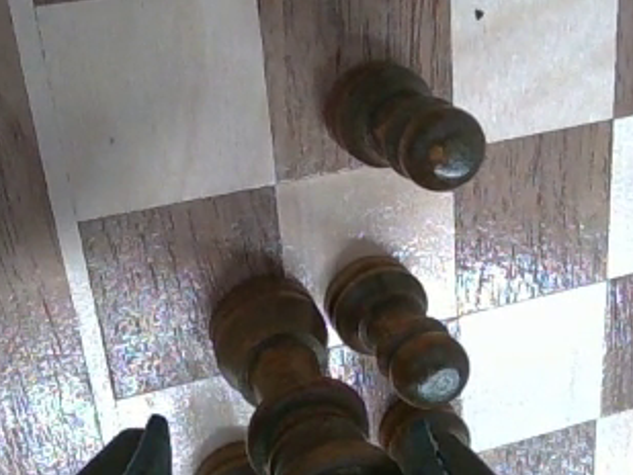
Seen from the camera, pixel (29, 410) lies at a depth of 12 cm.
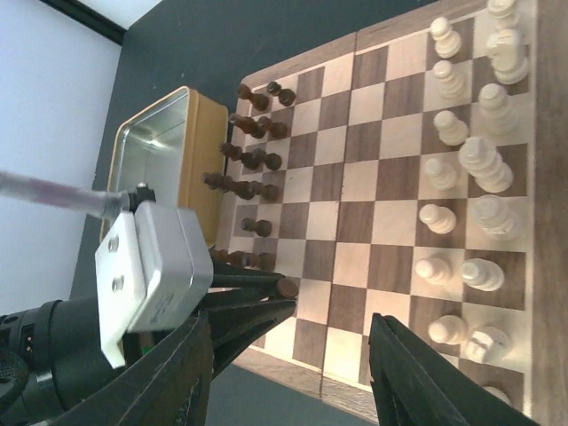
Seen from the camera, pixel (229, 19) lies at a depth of 47 cm.
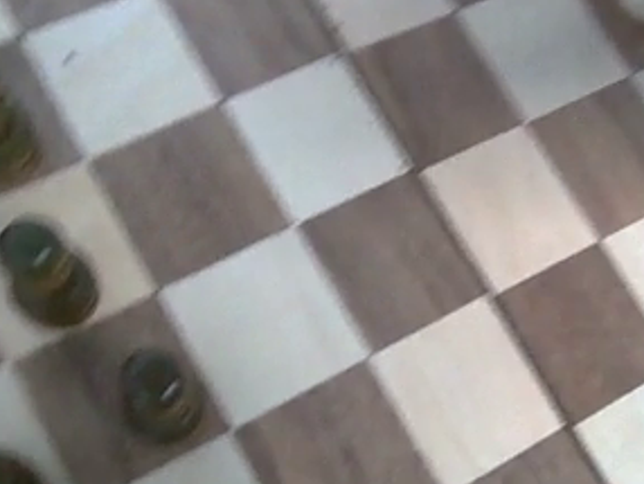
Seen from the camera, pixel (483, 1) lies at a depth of 20 cm.
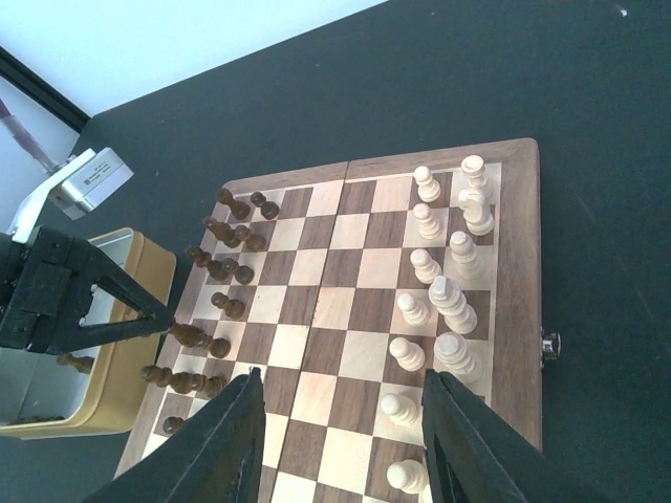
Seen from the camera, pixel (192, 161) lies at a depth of 51 cm.
